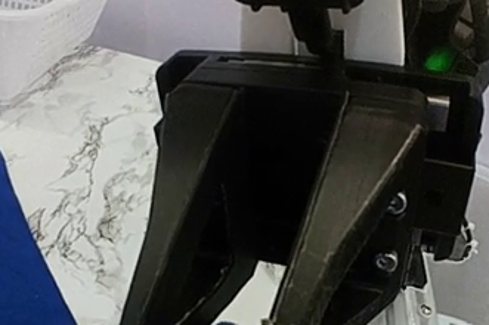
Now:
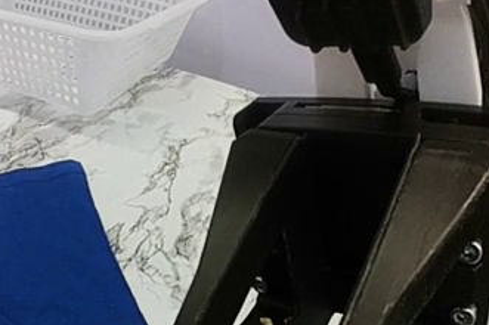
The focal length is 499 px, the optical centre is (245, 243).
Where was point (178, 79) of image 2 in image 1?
[99, 56]
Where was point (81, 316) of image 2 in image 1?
[5, 309]
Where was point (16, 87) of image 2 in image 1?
out of view
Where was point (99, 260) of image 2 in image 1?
[21, 249]
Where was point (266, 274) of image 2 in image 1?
moved
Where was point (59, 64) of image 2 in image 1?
out of view
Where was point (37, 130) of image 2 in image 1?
out of view
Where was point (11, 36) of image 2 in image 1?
out of view
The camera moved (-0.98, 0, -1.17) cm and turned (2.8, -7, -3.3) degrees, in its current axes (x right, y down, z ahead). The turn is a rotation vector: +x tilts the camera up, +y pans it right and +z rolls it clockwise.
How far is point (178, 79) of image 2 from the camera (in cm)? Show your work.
In image 1: (99, 56)
Lens distortion: too large to triangulate
Estimated depth ≈ 57.0 cm
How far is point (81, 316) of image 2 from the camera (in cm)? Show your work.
In image 1: (5, 309)
Lens distortion: too large to triangulate
Estimated depth ≈ 29.7 cm
